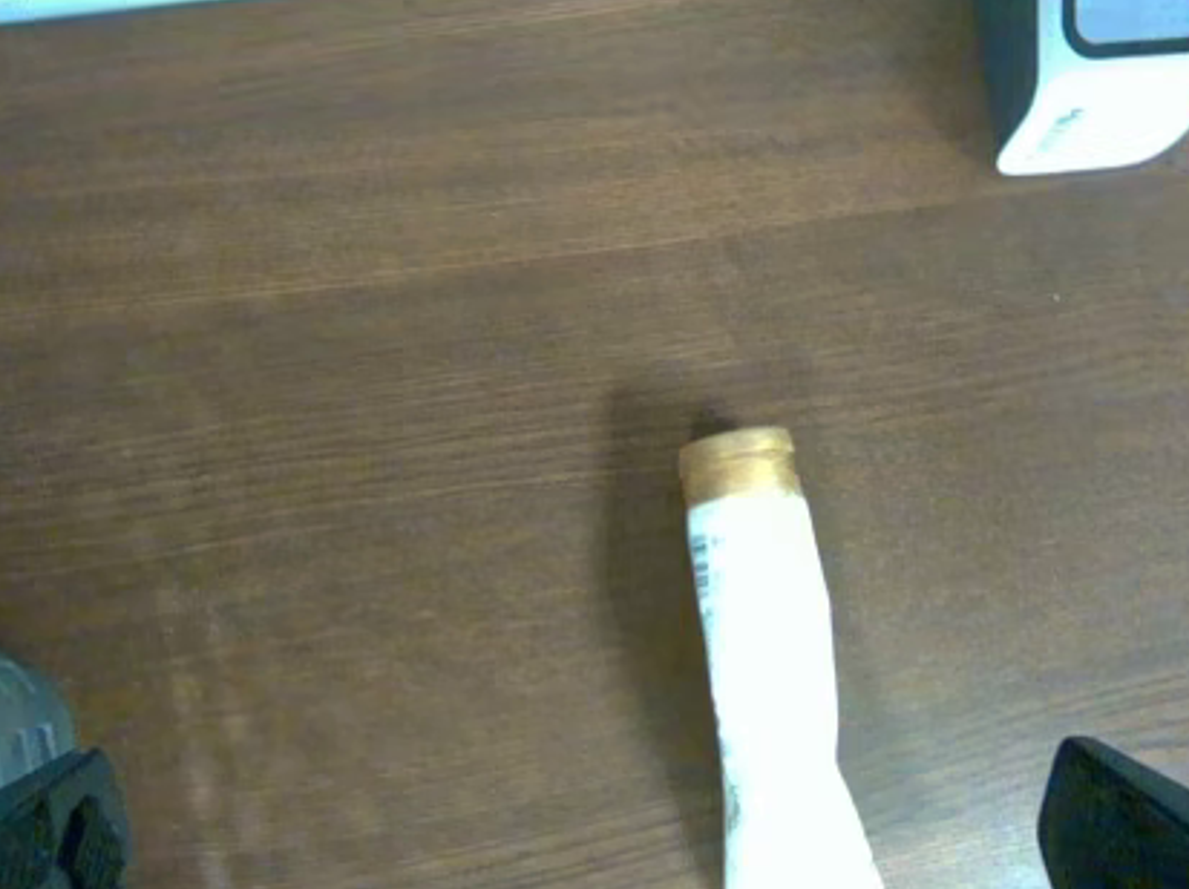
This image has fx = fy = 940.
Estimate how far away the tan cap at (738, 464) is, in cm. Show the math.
True size: about 4.5 cm
Edges: (680, 471), (789, 459)
Size in pixels = sqrt((789 - 680)^2 + (471 - 459)^2) = 110 px
Distance from the camera = focal length * true size / size in pixels = 940 * 4.5 / 110 = 38.5 cm
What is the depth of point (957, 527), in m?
0.426
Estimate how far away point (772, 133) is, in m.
0.449
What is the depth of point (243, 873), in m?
0.382
